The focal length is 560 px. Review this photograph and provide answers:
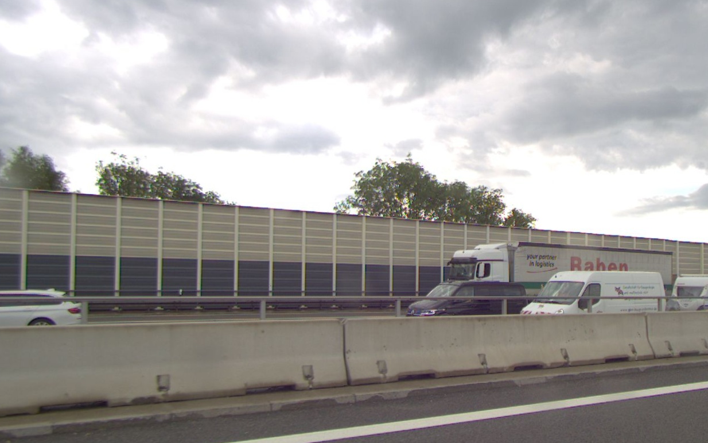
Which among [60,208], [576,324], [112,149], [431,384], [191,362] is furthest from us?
[112,149]

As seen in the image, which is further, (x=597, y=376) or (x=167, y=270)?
(x=167, y=270)

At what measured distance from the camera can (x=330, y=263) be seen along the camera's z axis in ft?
117

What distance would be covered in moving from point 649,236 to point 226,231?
36.8 m

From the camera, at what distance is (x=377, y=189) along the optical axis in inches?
1976

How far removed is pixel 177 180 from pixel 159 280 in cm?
5303

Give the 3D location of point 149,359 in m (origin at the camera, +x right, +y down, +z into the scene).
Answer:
(-2.23, 1.47, 6.39)

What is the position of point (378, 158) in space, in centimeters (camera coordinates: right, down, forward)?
(265, -628, 6038)

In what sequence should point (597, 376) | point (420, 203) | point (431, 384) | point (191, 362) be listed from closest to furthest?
point (191, 362) < point (431, 384) < point (597, 376) < point (420, 203)

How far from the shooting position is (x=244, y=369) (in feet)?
22.1

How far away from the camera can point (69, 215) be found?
1186 inches

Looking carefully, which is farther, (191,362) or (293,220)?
(293,220)

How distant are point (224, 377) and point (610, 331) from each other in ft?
21.6

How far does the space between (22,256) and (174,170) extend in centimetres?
5581

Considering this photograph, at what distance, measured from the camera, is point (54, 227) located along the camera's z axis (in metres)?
29.9

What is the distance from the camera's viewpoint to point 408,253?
38.1m

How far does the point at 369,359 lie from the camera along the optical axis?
7.37 metres

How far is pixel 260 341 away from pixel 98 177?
3027 inches

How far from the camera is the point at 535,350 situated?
856 centimetres

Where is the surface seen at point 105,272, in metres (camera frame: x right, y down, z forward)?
(-12.65, 2.58, 30.62)

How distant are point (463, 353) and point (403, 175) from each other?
41881 millimetres

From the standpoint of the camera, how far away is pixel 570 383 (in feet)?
24.6
